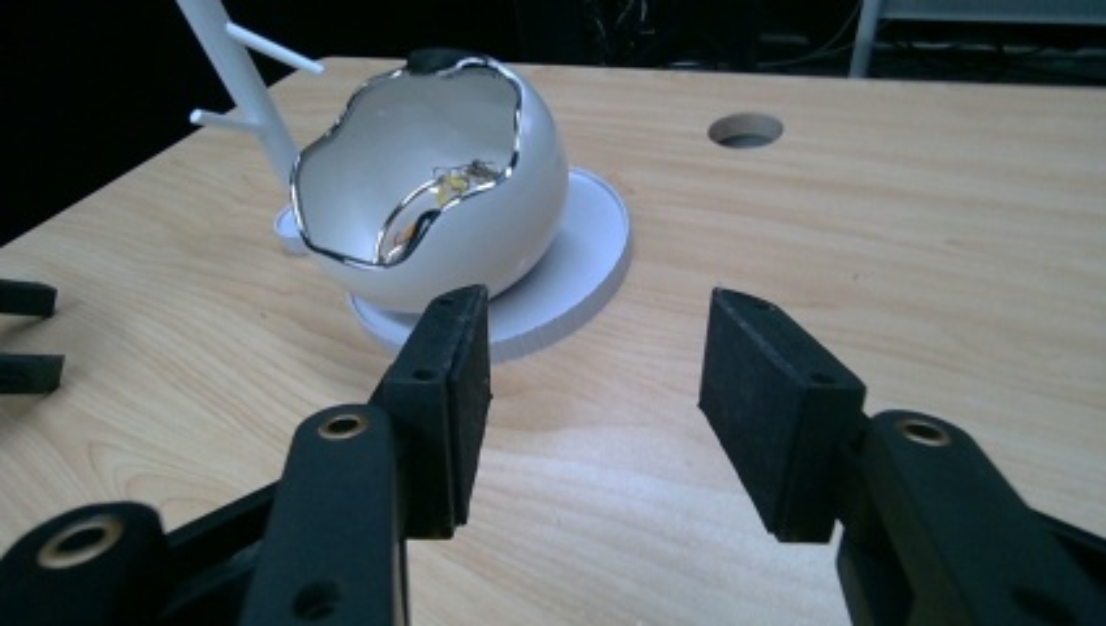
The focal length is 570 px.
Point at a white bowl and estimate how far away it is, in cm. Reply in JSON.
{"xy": [431, 176], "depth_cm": 32.6}
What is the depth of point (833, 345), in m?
0.253
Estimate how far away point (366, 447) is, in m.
0.066
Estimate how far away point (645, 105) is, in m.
0.444
